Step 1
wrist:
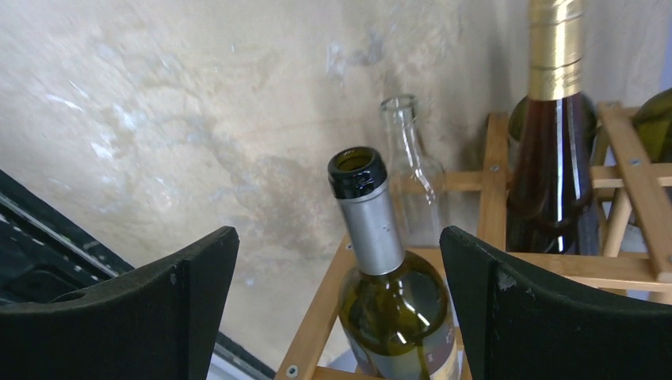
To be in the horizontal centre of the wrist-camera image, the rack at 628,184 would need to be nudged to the left.
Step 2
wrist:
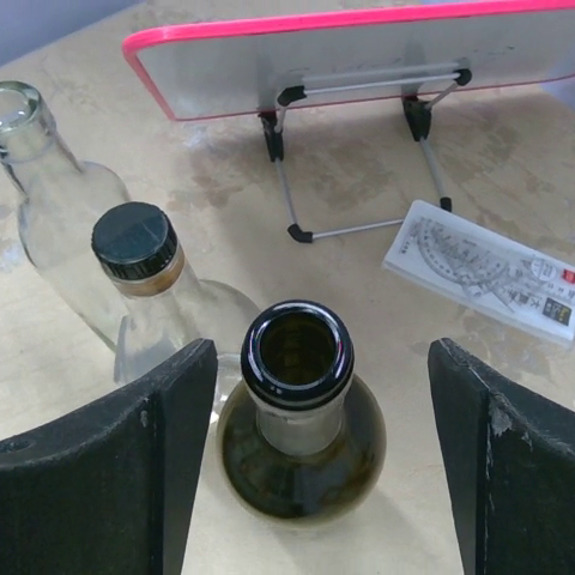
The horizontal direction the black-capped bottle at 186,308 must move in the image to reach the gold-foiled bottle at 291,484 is right.
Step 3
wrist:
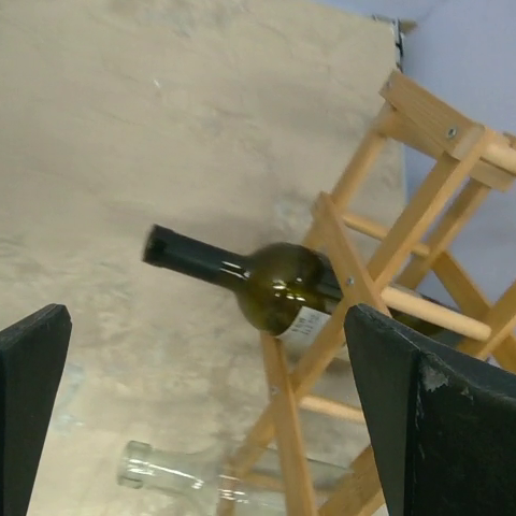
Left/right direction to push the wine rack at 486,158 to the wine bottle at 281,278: left.
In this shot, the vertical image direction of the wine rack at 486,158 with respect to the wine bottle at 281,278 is up.
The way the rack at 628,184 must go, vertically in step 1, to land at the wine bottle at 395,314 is down.
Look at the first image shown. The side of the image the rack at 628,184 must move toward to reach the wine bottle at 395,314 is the left.
